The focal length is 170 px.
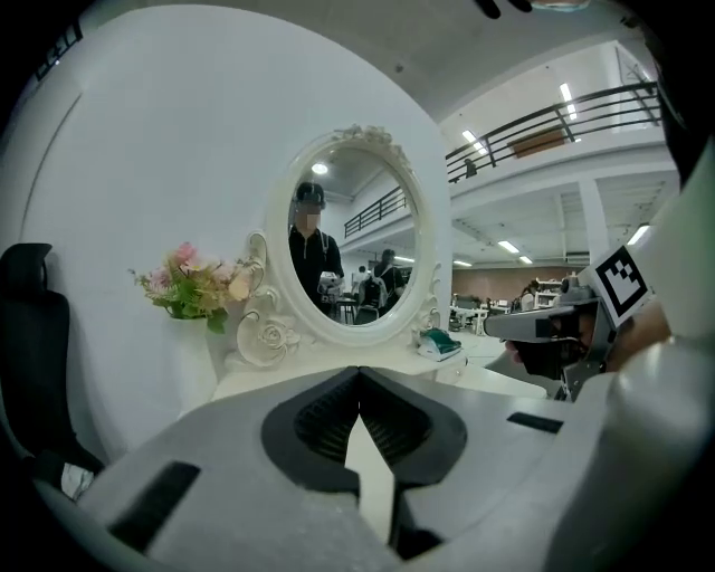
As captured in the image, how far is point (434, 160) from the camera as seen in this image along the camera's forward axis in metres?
0.658

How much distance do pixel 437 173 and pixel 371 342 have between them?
2.604 feet

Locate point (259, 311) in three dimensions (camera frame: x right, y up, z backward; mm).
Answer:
(-224, -59, -353)

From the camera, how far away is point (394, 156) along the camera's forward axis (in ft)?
1.654

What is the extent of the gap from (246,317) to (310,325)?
148mm

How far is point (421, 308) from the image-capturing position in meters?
0.576

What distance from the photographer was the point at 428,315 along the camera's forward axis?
0.591m

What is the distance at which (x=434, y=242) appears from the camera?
594 mm

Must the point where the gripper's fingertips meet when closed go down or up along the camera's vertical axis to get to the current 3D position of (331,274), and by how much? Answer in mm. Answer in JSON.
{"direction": "up", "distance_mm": 84}

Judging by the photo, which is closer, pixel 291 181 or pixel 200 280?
pixel 200 280

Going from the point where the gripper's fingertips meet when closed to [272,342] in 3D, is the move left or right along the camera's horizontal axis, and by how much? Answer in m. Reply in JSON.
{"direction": "left", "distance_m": 0.200}

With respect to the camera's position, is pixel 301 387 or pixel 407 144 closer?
pixel 301 387

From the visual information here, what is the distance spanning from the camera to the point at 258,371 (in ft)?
1.134

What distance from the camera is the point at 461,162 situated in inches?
111.51

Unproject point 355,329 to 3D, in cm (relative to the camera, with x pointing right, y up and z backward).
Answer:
(-0.4, -12.3, -46.4)

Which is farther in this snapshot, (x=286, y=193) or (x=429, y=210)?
(x=429, y=210)

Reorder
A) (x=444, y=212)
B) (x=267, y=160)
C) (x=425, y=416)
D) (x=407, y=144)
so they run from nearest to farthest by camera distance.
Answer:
1. (x=425, y=416)
2. (x=267, y=160)
3. (x=407, y=144)
4. (x=444, y=212)

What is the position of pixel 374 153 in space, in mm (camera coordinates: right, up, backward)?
(60, 459, -498)

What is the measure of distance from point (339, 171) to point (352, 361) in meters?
0.571

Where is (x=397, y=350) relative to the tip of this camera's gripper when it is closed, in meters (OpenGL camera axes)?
(0.126, -0.166, -0.430)

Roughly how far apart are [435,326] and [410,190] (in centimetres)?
52.6

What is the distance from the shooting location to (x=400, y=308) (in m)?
0.555

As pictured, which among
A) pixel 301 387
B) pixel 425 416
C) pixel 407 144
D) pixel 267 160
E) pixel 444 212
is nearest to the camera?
pixel 425 416

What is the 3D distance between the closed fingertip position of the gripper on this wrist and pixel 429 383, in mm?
44

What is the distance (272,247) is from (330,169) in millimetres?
300

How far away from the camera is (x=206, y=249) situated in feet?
0.957

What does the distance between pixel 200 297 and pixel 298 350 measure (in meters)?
0.255
